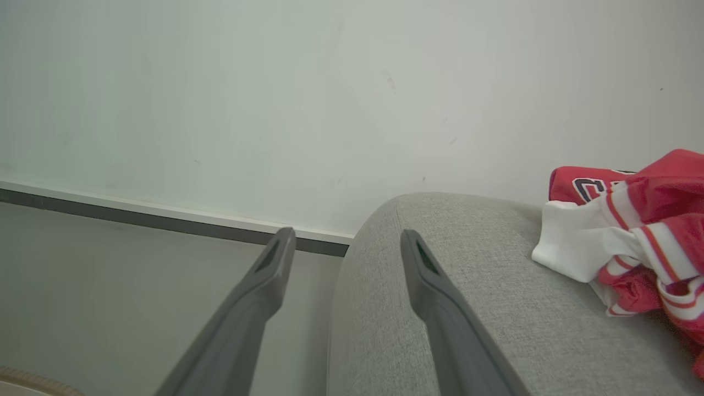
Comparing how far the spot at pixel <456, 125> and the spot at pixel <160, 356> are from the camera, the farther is the spot at pixel <456, 125>.
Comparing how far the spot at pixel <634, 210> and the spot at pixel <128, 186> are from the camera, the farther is the spot at pixel <128, 186>.
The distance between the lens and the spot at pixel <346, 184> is 0.589m.
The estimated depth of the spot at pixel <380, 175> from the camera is 0.577m.
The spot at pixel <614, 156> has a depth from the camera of 0.555m.
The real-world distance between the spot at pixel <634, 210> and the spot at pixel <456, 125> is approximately 0.392m.
